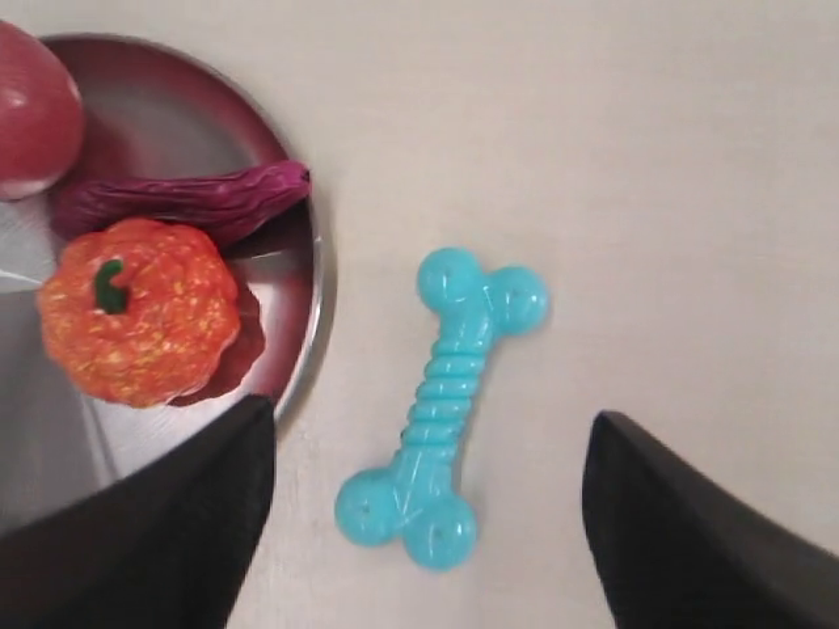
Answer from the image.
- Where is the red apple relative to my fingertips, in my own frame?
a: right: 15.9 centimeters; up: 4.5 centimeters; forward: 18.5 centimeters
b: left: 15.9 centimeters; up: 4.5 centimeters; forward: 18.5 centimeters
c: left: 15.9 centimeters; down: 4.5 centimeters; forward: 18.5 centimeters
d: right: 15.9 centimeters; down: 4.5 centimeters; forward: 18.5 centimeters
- b
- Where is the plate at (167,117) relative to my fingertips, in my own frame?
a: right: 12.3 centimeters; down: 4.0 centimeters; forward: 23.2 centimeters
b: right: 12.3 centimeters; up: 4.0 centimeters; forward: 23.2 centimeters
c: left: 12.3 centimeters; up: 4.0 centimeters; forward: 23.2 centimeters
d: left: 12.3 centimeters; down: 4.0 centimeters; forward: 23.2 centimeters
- c
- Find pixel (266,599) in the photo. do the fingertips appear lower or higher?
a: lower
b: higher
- b
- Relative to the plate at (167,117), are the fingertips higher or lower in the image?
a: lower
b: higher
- a
